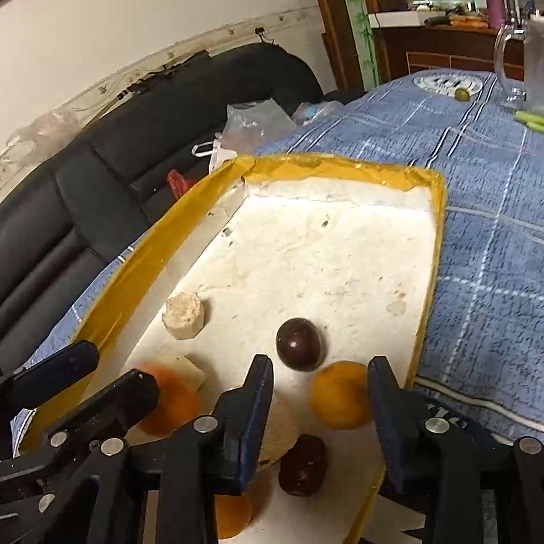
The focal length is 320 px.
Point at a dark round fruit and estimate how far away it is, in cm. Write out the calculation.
Location: (300, 344)
Edges: (300, 318), (300, 371)
Span in pixels = 371 − 318 = 53 px
True span ≈ 2.8 cm
Distance = focal length × true span ÷ span in pixels = 320 × 2.8 ÷ 53 = 16.9 cm
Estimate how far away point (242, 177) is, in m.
0.27
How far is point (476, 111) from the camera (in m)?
0.36
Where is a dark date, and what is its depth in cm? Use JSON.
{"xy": [303, 465], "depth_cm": 11.9}
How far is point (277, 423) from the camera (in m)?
0.13
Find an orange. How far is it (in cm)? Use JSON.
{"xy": [341, 395], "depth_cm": 12.8}
